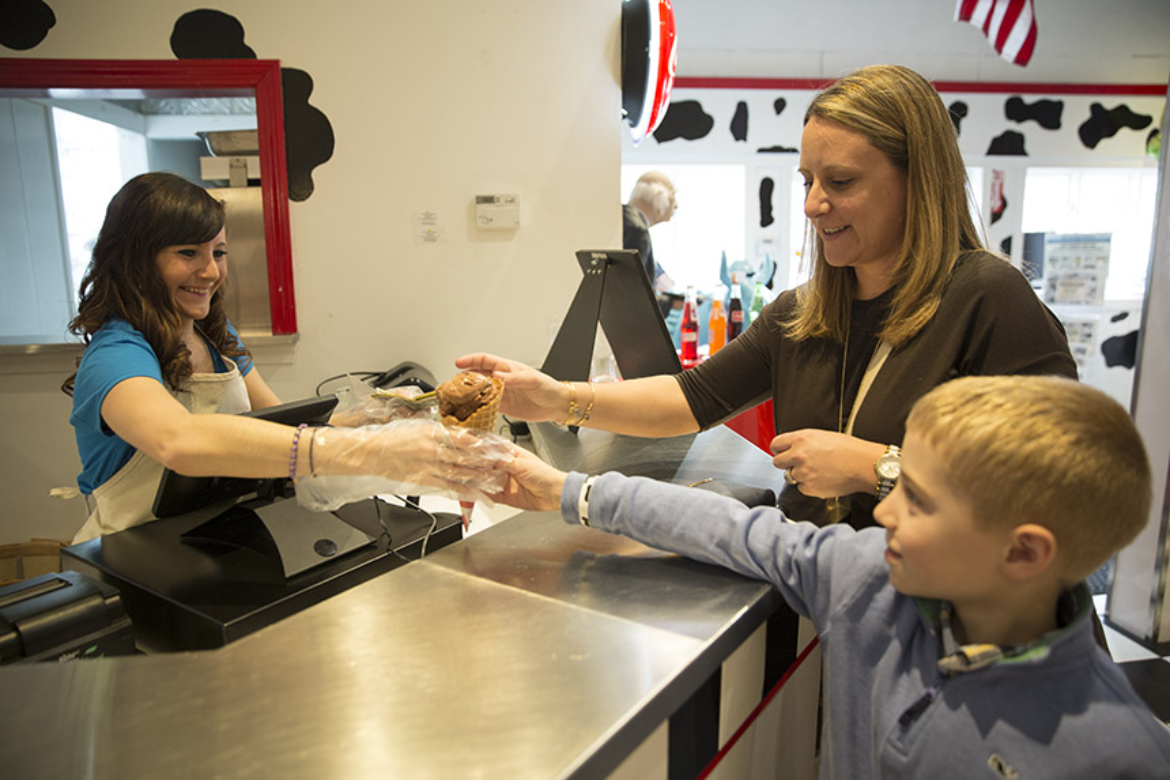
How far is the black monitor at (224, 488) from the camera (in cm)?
138.8
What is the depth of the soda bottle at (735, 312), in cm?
416.0
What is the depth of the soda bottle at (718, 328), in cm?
403.5
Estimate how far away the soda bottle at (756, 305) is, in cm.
432.0
